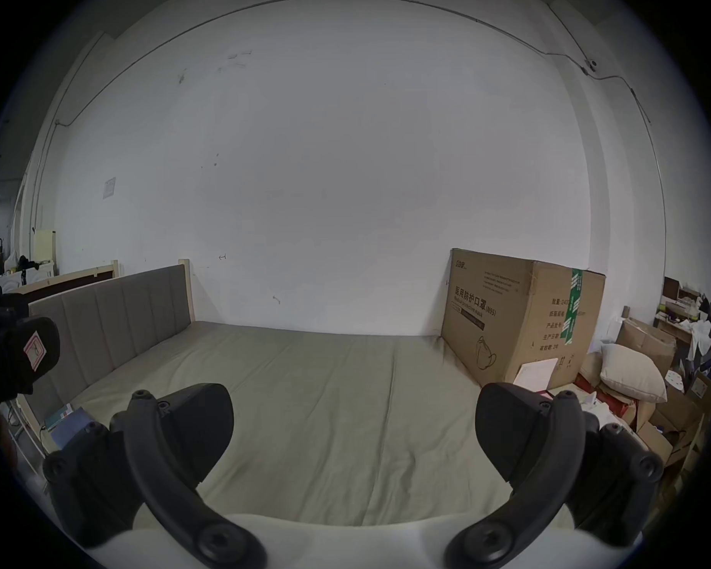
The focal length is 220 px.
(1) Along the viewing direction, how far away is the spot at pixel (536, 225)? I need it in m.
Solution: 1.039 m
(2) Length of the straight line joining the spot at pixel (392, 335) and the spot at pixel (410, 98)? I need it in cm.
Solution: 133.3 cm
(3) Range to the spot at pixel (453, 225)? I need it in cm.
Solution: 105.1 cm
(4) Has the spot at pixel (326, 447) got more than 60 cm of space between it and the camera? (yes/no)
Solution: no
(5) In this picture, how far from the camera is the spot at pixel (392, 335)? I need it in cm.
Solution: 116.4 cm
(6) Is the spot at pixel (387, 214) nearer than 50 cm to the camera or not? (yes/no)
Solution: no
